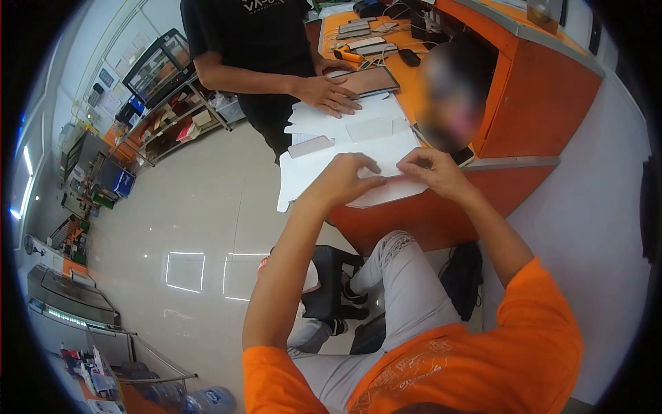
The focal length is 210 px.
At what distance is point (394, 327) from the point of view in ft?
1.704

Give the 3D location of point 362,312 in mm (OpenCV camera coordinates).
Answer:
(132, 497, 932)

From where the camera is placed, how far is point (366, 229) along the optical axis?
1.279m

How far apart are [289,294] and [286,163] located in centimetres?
32.5

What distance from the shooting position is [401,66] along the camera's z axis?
1.840 feet

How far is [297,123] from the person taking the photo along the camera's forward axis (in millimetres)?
545

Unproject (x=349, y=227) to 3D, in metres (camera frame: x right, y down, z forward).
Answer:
(0.087, 0.116, 1.321)

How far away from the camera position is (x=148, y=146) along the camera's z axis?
2.068 metres

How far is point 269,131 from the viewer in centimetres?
62.5

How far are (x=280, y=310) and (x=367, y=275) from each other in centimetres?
53.3

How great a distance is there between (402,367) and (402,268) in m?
0.288

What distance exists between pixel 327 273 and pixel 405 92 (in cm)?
64.9

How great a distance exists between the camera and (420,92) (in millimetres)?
512

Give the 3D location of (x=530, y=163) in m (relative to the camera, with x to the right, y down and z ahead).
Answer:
(0.498, -0.117, 0.358)

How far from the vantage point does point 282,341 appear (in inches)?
10.48

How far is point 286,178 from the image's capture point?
18.98 inches

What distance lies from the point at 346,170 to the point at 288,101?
36.9cm
